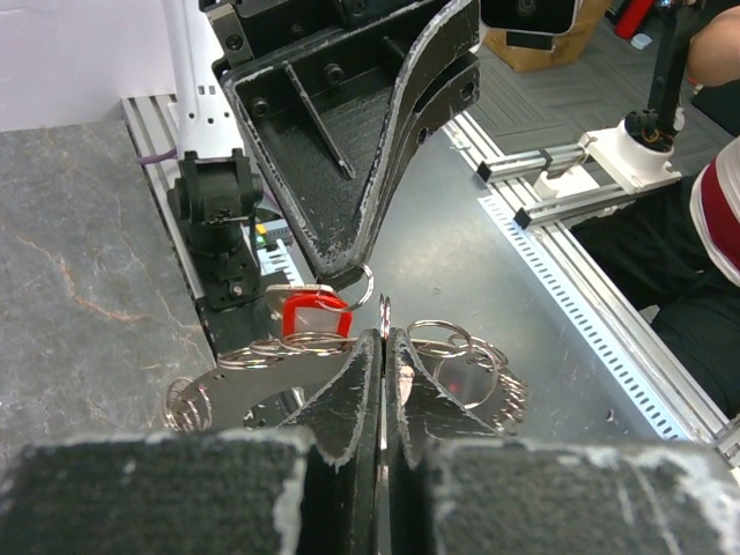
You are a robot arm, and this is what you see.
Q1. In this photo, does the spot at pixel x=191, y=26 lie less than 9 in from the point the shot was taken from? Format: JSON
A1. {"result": false}

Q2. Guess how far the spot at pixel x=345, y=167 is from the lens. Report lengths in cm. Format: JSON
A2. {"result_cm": 16.6}

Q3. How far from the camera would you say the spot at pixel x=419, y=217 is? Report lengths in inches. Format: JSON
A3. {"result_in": 29.9}

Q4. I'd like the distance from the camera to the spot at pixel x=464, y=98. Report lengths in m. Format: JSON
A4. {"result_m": 0.215}

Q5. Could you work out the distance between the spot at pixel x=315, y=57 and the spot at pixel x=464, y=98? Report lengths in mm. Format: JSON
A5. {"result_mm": 71}

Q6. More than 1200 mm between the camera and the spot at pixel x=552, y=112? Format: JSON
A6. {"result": true}

